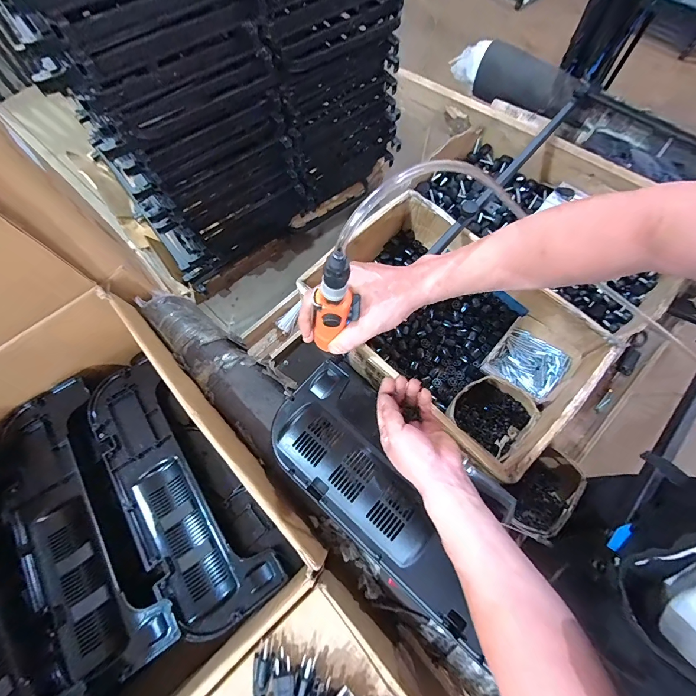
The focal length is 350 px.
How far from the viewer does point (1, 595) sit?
1.666ft

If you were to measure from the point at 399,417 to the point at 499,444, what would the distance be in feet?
1.061

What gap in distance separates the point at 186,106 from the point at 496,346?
1087 mm

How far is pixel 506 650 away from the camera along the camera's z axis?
0.327 metres

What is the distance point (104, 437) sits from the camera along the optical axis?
2.050 ft

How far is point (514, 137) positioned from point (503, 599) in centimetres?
95.1

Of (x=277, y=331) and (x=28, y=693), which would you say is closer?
(x=28, y=693)

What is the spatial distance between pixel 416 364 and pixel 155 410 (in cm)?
52.8

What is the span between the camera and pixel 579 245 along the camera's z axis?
1.122 feet

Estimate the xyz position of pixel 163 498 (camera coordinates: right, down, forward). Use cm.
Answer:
(-31.1, 25.5, 58.4)

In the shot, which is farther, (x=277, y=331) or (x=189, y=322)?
(x=277, y=331)

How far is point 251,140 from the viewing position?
131.7 cm

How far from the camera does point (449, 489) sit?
0.406 metres

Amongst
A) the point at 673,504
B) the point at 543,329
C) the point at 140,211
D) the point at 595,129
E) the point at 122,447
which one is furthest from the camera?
the point at 140,211

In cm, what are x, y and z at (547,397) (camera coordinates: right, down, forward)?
(39.8, 10.0, 69.0)

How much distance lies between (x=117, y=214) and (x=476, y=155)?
1573 mm

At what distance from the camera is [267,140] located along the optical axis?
1.319m

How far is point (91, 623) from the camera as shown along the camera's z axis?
0.514 metres

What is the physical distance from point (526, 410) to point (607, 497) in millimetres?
190

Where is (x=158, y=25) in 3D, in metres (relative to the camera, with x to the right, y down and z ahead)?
(-0.463, -0.790, 0.846)

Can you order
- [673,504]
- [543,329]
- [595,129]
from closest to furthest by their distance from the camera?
[673,504], [543,329], [595,129]

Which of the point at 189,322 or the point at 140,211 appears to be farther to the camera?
the point at 140,211

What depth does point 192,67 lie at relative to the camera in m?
0.941
